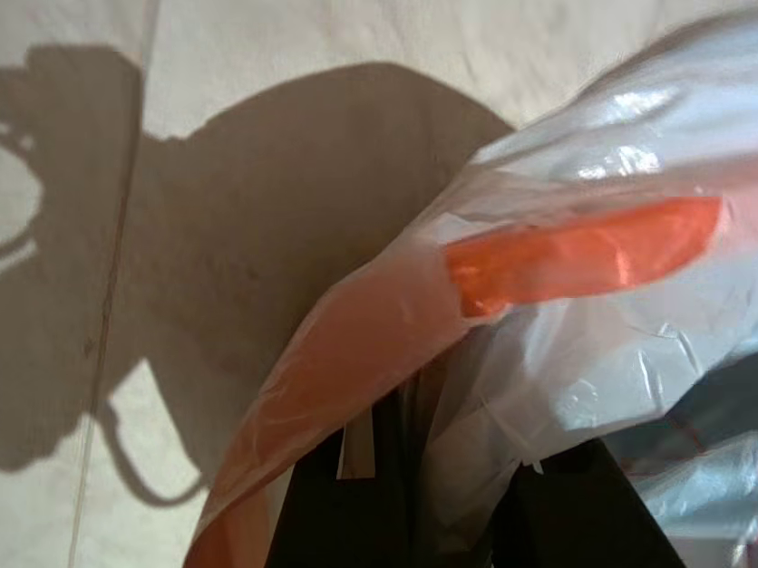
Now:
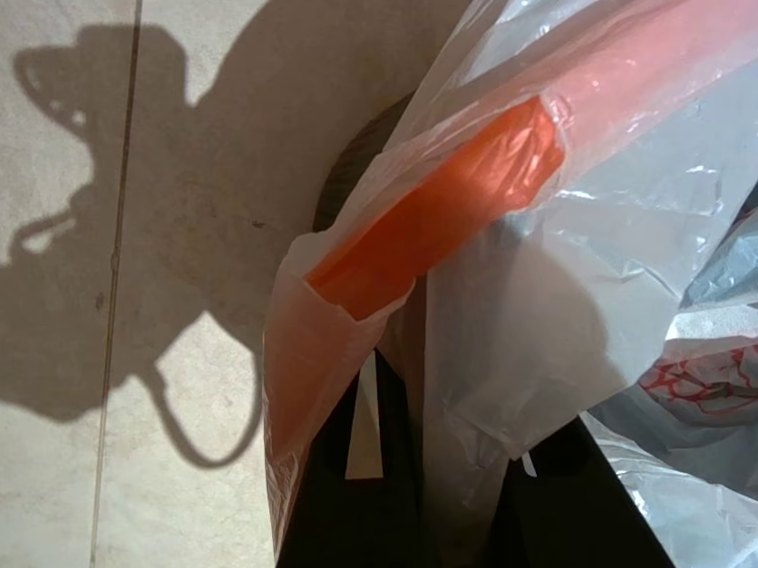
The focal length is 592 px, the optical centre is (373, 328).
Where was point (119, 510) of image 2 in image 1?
[95, 566]
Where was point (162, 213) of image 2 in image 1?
[158, 260]
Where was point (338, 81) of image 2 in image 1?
[339, 137]
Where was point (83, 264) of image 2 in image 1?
[73, 310]
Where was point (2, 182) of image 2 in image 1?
out of view
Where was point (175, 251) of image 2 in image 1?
[169, 299]
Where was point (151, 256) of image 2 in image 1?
[144, 304]
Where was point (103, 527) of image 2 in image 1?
out of view
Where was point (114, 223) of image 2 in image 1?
[108, 269]
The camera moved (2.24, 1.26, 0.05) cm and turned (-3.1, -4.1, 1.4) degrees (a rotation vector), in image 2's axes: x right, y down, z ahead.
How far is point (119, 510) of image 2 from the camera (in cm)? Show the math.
In image 1: (95, 566)
Lens distortion: small
Corrected for the turn = (95, 566) rotated by (3.1, 4.1, -1.4) degrees = (155, 529)
Disparity in x = 155 - 119 = 36 px
Pixels from centre = 155 - 373 = -218 px
Depth = (focal length * move right - pixels from centre * move ahead) / disparity = (592 * 2.24 - (-218) * 0.05) / 36 = (1326.08 - (-10.9)) / 36 = 1336.98 / 36 = 37.1 cm
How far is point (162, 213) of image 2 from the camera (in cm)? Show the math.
In image 1: (158, 260)
Lens distortion: small
Corrected for the turn = (158, 260) rotated by (3.1, 4.1, -1.4) degrees = (201, 234)
Disparity in x = 201 - 162 = 39 px
Pixels from centre = 201 - 373 = -172 px
Depth = (focal length * move right - pixels from centre * move ahead) / disparity = (592 * 2.24 - (-172) * 0.05) / 39 = (1326.08 - (-8.6)) / 39 = 1334.68 / 39 = 34.2 cm
